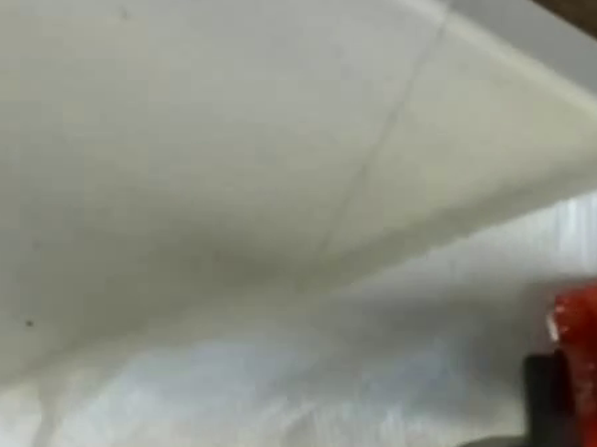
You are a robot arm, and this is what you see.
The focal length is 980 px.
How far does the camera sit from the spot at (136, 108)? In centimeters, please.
16.7
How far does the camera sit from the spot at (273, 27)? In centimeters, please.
15.7
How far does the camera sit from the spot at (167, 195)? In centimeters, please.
17.2
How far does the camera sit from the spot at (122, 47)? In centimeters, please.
16.3
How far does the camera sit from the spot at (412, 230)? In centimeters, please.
16.4
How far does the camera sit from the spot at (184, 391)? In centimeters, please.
18.6
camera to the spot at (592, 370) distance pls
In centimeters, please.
15.9
